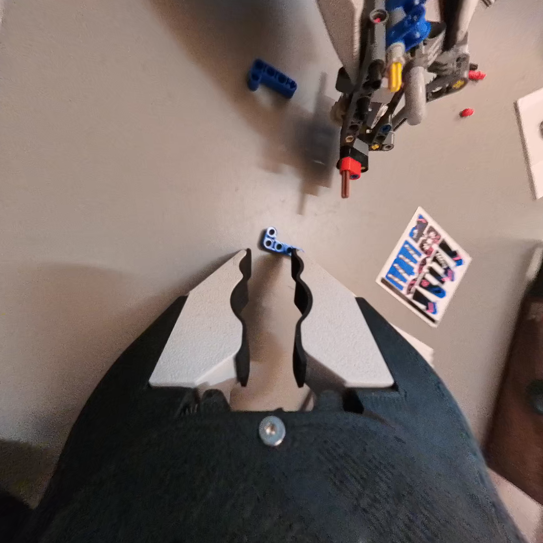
pixel (433, 134) observed depth (meters): 0.202
pixel (93, 2) observed depth (meters): 0.125
pixel (415, 27) observed depth (meters): 0.086
measured depth of pixel (63, 435) (meters): 0.133
